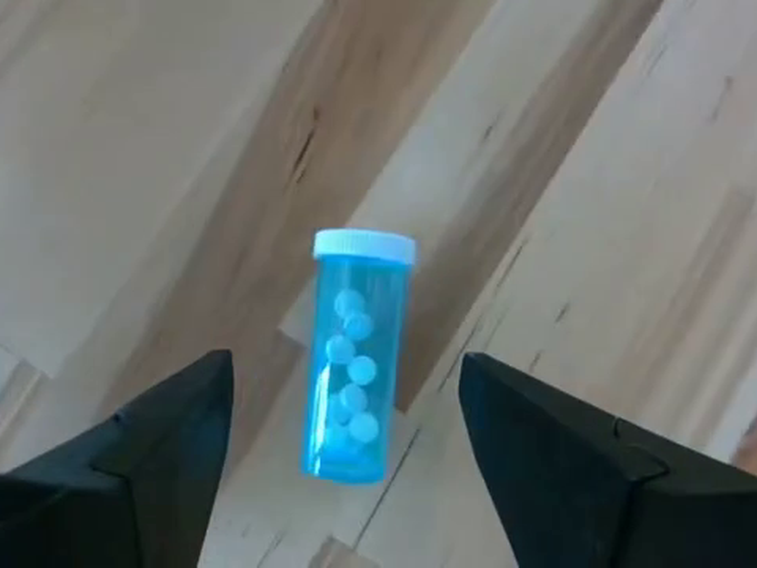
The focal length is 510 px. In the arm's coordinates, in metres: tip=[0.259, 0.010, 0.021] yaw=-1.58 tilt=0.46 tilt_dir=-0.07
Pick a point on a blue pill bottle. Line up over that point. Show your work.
Blue pill bottle: pixel (352, 355)
Going straight down, the gripper lands at: (347, 371)
Gap right in the image: about 0.001 m
Gap up in the image: about 0.004 m
Image right, in the arm's axes = (cos(yaw), sin(yaw)) = (cos(-1.58), sin(-1.58)) = (-0.009, -1.000)
Image up, in the arm's axes = (-sin(yaw), cos(yaw)) = (1.000, -0.009)
Move = gap right * image right + gap up * image up = 0.001 * (-0.009, -1.000) + 0.004 * (1.000, -0.009) = (0.004, -0.001) m
Goal = tip + move = (0.259, 0.010) + (0.004, -0.001) = (0.263, 0.009) m
Length of the move = sqrt(0.004^2 + (-0.001)^2) = 0.004 m
Already lined up (within 0.02 m)? 0.004 < 0.02, so yes
